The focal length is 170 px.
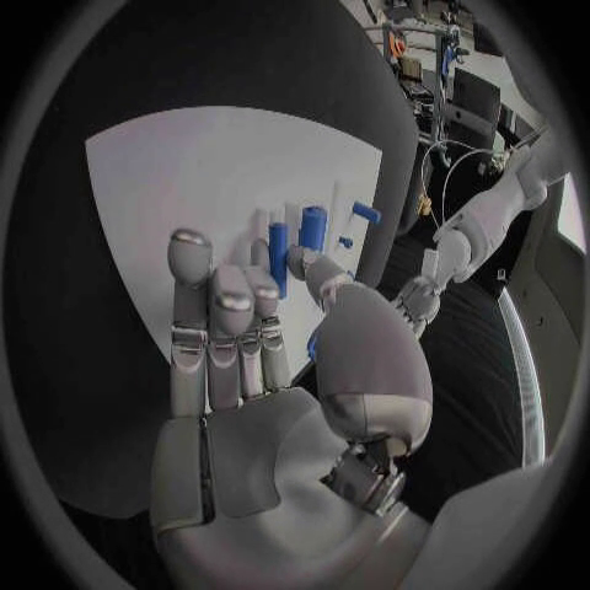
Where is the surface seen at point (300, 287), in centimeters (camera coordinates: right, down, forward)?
(1.5, -0.9, 22.6)

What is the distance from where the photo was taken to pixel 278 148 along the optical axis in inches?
4.65

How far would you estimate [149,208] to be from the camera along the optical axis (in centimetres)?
7.5

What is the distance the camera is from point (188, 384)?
0.234 feet

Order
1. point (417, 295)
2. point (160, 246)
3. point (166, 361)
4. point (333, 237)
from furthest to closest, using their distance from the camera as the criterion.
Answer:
point (417, 295)
point (333, 237)
point (166, 361)
point (160, 246)

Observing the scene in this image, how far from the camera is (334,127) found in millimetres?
148

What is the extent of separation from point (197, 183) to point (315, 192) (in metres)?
0.122

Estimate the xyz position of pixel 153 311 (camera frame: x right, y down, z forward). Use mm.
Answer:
(-102, 10, 100)

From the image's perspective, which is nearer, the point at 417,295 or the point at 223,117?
the point at 223,117

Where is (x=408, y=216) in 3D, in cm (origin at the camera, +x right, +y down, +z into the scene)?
(98.5, -51.5, 111.0)

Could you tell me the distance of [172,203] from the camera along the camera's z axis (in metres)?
0.085

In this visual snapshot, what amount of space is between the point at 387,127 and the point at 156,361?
0.449 metres

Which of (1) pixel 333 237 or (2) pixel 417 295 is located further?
(2) pixel 417 295

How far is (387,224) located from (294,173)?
43.8 centimetres

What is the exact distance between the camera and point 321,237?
0.157 metres

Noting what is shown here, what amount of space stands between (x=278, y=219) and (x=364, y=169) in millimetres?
176

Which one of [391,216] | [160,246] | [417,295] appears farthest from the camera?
[391,216]

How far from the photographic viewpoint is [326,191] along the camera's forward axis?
17.9cm

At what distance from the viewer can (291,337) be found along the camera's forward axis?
27.2 centimetres

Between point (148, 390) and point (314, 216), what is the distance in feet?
0.690

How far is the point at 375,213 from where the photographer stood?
0.674 ft

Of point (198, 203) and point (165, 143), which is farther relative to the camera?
point (198, 203)

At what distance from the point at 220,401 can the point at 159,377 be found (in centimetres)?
9.5
